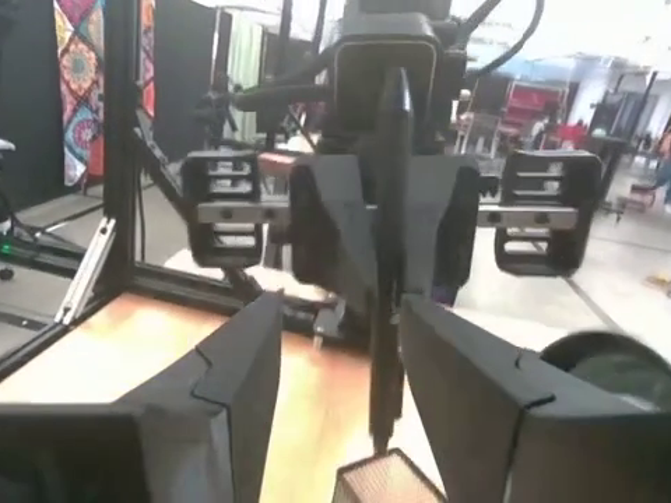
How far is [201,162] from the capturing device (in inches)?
8.04

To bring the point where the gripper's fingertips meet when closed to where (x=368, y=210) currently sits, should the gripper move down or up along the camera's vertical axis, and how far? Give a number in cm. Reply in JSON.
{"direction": "up", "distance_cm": 3.3}

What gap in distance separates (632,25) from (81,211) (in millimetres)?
5508

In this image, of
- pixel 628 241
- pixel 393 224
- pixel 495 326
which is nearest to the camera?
pixel 393 224

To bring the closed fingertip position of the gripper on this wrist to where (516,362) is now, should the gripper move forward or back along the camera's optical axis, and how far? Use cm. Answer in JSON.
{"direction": "back", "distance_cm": 3.4}

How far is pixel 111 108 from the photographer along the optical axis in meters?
0.570

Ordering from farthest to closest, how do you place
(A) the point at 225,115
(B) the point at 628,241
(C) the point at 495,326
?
1. (B) the point at 628,241
2. (A) the point at 225,115
3. (C) the point at 495,326

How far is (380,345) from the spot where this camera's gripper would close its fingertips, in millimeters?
51

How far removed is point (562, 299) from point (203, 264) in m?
3.429

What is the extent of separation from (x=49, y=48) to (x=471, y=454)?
3.847 meters

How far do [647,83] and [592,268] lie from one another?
2424 millimetres

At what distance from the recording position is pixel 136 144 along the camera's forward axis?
0.581 metres

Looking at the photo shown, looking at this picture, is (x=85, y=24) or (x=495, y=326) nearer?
(x=495, y=326)

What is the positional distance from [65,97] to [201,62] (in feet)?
4.012

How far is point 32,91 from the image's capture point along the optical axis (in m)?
2.964

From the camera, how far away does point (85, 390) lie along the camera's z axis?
45.0 centimetres

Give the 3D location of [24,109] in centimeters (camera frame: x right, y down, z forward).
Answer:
(-214.1, -97.8, 294.2)

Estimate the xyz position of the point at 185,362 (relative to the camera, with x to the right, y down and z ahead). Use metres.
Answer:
(-0.024, 0.018, 0.071)

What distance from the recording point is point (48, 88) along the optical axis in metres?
3.065

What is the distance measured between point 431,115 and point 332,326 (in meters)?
0.438

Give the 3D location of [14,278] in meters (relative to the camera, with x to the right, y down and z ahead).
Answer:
(-1.789, 0.153, 2.386)

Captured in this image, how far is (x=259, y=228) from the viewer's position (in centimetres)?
22.0

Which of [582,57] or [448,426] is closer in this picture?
[448,426]

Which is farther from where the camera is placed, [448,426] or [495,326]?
[495,326]

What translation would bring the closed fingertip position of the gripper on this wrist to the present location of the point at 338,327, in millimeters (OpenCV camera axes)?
(2, 84, 507)

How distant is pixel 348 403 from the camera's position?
1.667ft

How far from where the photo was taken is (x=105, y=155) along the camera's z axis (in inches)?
23.23
